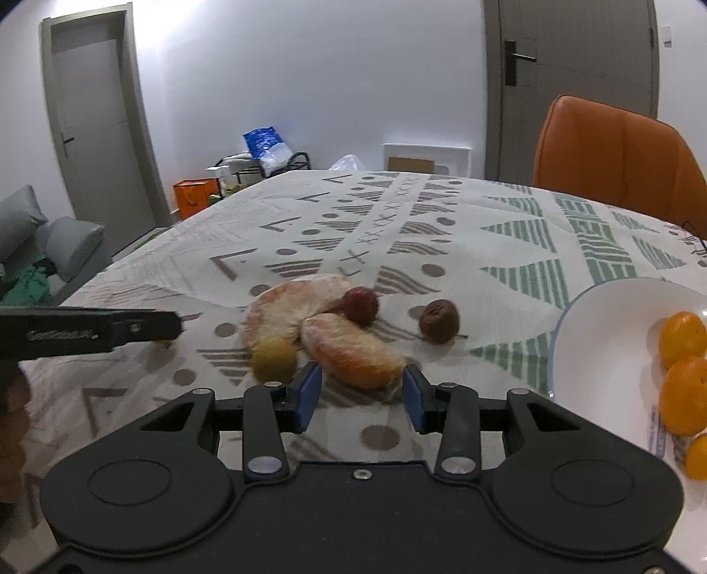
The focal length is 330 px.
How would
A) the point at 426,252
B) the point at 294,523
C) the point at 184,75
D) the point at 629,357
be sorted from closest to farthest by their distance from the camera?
the point at 294,523 → the point at 629,357 → the point at 426,252 → the point at 184,75

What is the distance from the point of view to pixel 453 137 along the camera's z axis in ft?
4.860

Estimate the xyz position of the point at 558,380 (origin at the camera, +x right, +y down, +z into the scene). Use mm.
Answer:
(81, 37, 116)

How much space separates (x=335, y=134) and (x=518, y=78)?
1032 mm

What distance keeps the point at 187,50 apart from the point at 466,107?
6.534ft

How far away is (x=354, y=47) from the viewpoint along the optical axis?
4.498 feet

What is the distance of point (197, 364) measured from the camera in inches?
7.50

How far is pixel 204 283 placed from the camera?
0.265m

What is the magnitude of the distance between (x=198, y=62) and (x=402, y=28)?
1.464 meters

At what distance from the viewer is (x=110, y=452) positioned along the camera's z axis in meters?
0.048

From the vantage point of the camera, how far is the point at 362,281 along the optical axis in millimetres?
245

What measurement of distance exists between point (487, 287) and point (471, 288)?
1.2 centimetres

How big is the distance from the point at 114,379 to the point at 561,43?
1.794 metres

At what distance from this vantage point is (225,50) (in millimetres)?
1588

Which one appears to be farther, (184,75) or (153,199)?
(153,199)

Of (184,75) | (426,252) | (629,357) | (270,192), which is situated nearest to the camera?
(629,357)

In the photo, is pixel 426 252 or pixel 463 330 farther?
pixel 426 252

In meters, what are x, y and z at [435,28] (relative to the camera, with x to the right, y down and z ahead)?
(0.346, -1.256, 1.176)

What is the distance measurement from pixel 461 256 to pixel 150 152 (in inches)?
108.03

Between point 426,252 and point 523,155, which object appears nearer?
point 426,252

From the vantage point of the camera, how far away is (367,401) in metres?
0.163

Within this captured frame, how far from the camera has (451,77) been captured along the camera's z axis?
4.275 feet

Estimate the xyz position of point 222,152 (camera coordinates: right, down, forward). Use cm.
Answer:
(-100.5, -99.2, 206.9)
